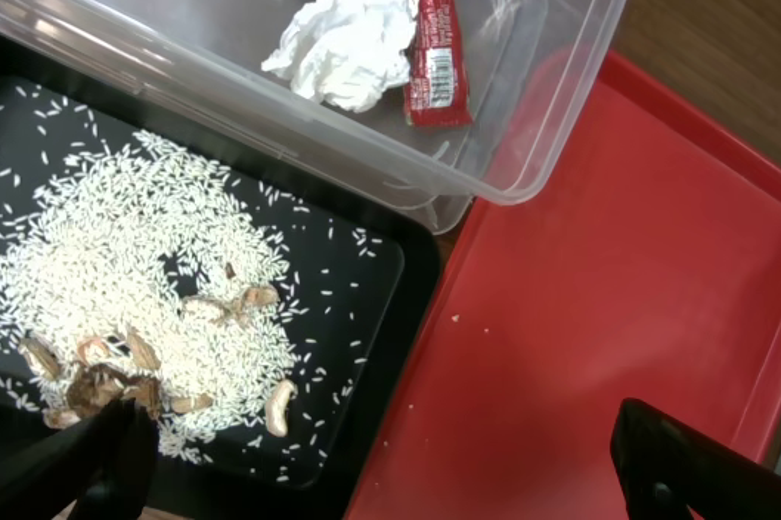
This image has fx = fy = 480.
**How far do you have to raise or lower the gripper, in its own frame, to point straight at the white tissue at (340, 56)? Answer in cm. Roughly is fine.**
5 cm up

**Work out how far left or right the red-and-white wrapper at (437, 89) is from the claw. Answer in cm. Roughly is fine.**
3 cm to the right

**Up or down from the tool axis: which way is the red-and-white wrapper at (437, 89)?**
up

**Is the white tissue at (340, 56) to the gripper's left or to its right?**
left

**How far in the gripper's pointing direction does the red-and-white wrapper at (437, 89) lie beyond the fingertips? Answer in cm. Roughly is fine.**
about 22 cm

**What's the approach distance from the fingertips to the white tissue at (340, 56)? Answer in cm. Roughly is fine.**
about 21 cm

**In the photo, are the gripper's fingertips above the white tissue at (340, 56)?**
no

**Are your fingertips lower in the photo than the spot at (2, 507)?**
no

